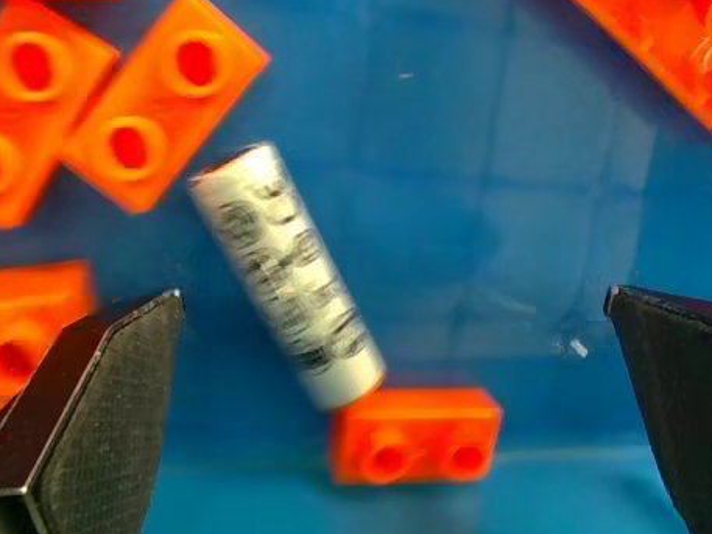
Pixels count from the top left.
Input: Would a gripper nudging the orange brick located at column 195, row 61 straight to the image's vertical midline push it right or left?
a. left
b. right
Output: b.
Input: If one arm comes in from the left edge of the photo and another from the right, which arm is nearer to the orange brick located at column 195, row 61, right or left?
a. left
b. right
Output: a.
